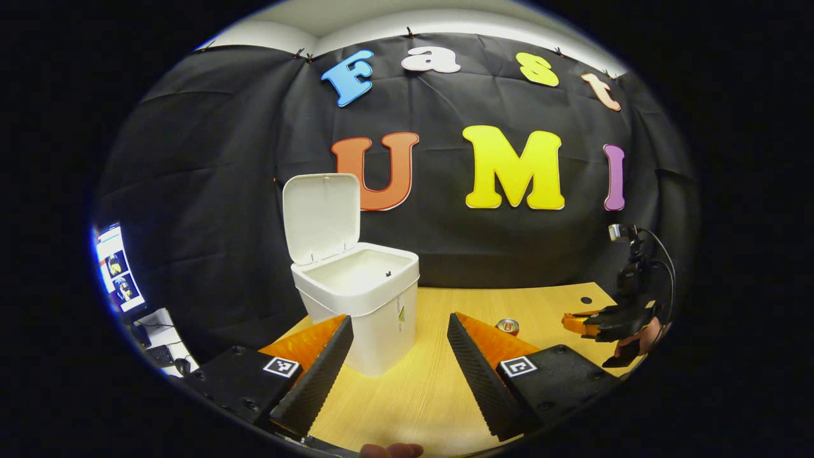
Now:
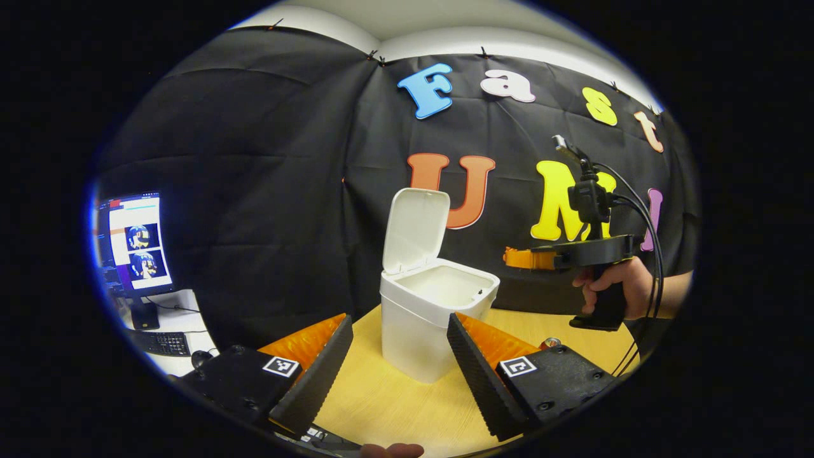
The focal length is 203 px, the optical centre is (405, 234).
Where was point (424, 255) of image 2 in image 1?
[342, 241]
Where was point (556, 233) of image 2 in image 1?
[496, 200]
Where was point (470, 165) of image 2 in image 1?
[393, 143]
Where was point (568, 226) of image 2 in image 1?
[509, 191]
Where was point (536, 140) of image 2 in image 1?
[461, 107]
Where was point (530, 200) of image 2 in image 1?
[460, 169]
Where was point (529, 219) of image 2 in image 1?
[462, 188]
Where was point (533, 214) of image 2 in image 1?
[466, 183]
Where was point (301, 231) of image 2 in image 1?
[243, 235]
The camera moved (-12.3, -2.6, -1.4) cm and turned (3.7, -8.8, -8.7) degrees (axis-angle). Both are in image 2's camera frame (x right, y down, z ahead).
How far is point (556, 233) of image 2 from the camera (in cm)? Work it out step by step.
Match in image 1: (496, 200)
Lens distortion: too large to triangulate
Depth by eye ≈ 54.6 cm
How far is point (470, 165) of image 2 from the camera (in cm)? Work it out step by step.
Match in image 1: (393, 143)
Lens distortion: too large to triangulate
Depth by eye ≈ 63.9 cm
